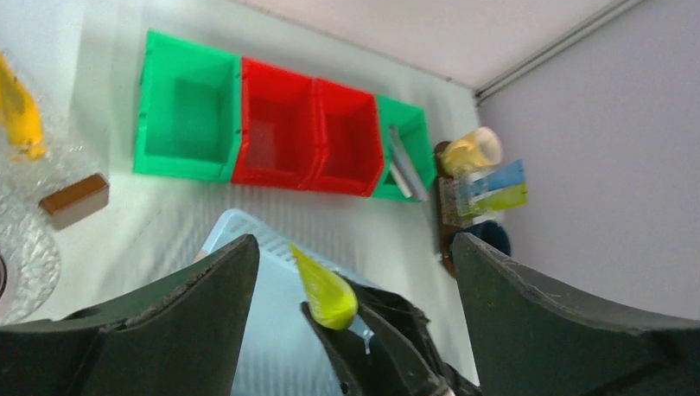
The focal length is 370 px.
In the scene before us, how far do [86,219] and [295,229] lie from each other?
272mm

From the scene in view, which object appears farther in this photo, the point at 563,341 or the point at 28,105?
the point at 28,105

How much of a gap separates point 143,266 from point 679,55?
972 mm

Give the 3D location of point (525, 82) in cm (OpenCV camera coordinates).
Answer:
(45.5, -29.8, 94.5)

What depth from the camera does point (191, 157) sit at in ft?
1.760

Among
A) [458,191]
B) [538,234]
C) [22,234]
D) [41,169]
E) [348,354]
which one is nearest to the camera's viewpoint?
[348,354]

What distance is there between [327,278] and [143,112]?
0.346 meters

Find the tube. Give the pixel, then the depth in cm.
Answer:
[325,291], 24.3 cm

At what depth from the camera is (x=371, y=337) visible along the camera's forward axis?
350 millimetres

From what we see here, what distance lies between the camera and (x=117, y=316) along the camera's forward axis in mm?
71

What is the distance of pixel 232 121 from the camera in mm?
512

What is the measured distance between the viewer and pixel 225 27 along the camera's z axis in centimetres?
64.0

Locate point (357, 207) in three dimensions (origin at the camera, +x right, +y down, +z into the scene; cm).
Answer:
(1.4, 1.8, 67.3)

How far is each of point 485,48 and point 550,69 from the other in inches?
6.86

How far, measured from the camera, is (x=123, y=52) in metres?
0.529

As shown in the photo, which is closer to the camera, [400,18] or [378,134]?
[378,134]

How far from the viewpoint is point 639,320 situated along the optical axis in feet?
0.199

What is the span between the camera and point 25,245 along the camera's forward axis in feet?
1.346
